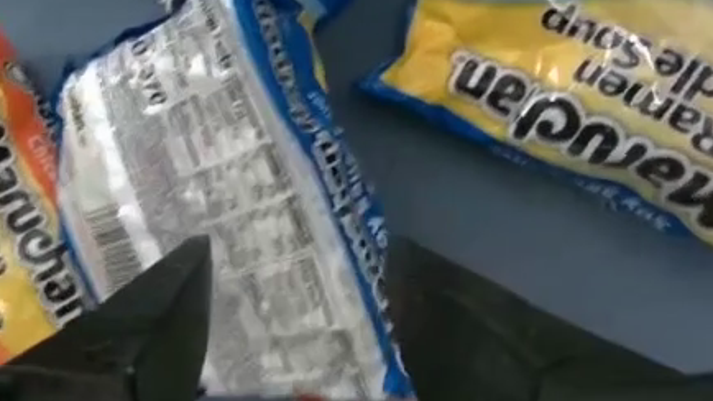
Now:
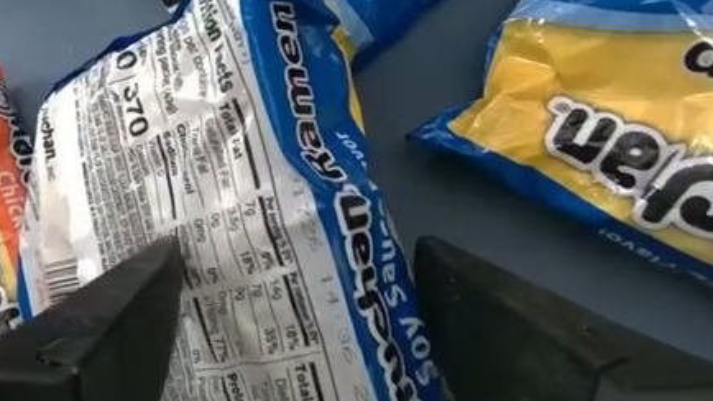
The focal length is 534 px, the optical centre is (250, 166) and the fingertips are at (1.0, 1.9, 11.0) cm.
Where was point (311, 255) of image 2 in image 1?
[303, 183]
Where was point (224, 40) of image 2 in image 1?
[221, 30]
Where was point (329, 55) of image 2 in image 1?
[297, 32]
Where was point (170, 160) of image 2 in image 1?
[187, 122]
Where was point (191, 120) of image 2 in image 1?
[201, 91]
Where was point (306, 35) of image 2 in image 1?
[281, 21]
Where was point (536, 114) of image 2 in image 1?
[442, 65]
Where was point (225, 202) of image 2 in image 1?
[236, 151]
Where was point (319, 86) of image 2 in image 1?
[294, 58]
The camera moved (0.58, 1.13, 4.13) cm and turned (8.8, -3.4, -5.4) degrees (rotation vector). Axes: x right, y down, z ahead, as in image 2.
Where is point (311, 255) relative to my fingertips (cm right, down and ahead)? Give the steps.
In image 1: (303, 183)
Lens distortion: too large to triangulate
Estimated depth: about 10.0 cm
Right of the camera = (x - centre x) * depth / focal length = (311 - 250) * 10.0 / 534 = 1.1 cm
Down from the camera = (y - centre y) * depth / focal length = (255 - 166) * 10.0 / 534 = 1.7 cm
Offset = (right, down, depth) - fingertips = (1.1, 1.7, 10.0) - (1.0, 1.9, 11.0) = (0.1, -0.2, -1.0) cm
Would the fingertips close on that exact spot? yes
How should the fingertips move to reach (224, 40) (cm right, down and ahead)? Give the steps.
In image 1: (221, 30)
Lens distortion: small
With the camera's turn undone = (221, 30) rotated by (-8.8, 3.4, 5.4) degrees = (262, 114)
Disparity in y = 114 - 40 = 74 px
Pixels from centre = 114 - 166 = -52 px
Depth = (focal length * move down - pixels from centre * move ahead) / disparity = (534 * 1.13 - (-52) * 4.13) / 74 = (603.42 - (-214.76)) / 74 = 818.18 / 74 = 11.1 cm
Right of the camera = (x - centre x) * depth / focal length = (224 - 250) * 11.1 / 534 = -0.5 cm
Down from the camera = (y - centre y) * depth / focal length = (40 - 166) * 11.1 / 534 = -2.6 cm
Offset = (right, down, depth) - fingertips = (-0.5, -2.6, 11.1) - (1.0, 1.9, 11.0) = (-1.5, -4.5, 0.1) cm
Would the fingertips close on that exact spot? no
